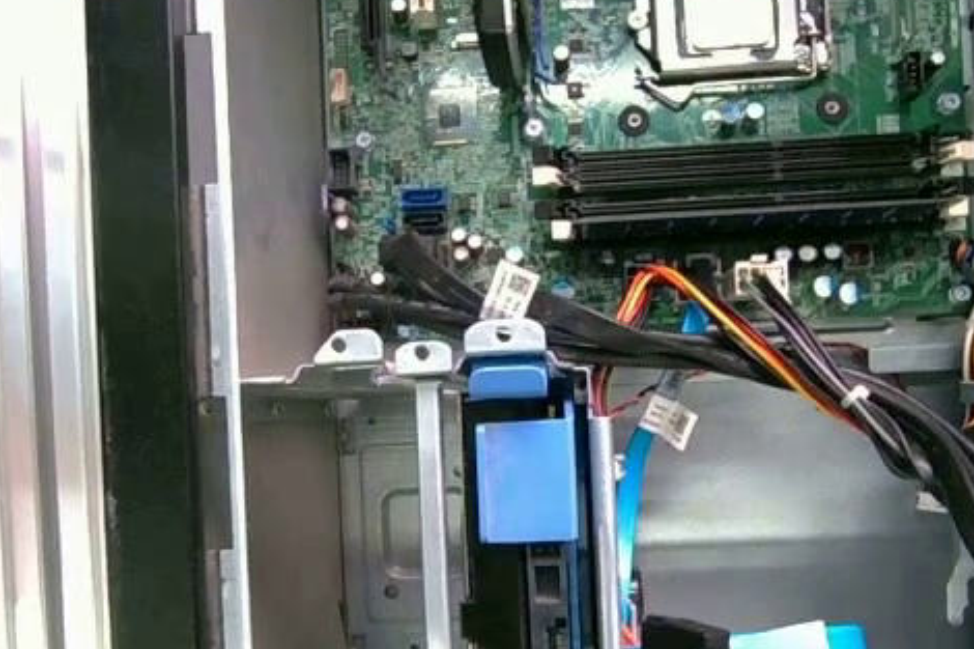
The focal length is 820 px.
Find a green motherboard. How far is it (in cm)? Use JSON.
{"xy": [419, 119], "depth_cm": 32.0}
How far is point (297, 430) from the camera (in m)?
0.28
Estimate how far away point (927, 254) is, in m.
0.31
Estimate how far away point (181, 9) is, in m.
0.17
